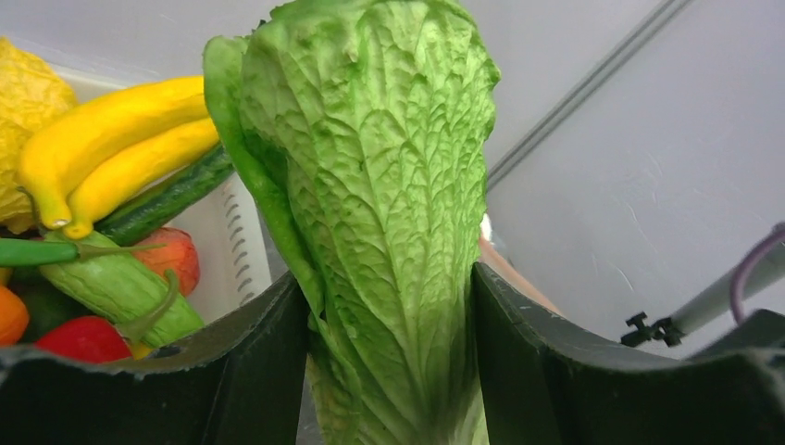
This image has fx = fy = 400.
Prompt: On a slide of this picture viewed from its printed side, which way from the pebbly yellow fruit at [36, 95] is the cabbage, left or right?
Response: right

Prompt: If a fog effect that thickens with distance were added to this image, which of the pebbly yellow fruit at [36, 95] or the cabbage would stay more clearly visible?
Response: the cabbage

Prompt: Using pixel coordinates with the origin at the top-left corner, does the cabbage have a larger x value than the glossy red pepper at [85, 340]?
Response: yes

Prompt: For the pebbly yellow fruit at [36, 95] to come late in a sideways sweep across the picture, which side should the sweep start on, right or left?
Response: right

Prompt: In a nearest-first ordering of the pebbly yellow fruit at [36, 95] and the cabbage by distance from the camera, would placing the cabbage second be wrong or correct?
Response: wrong

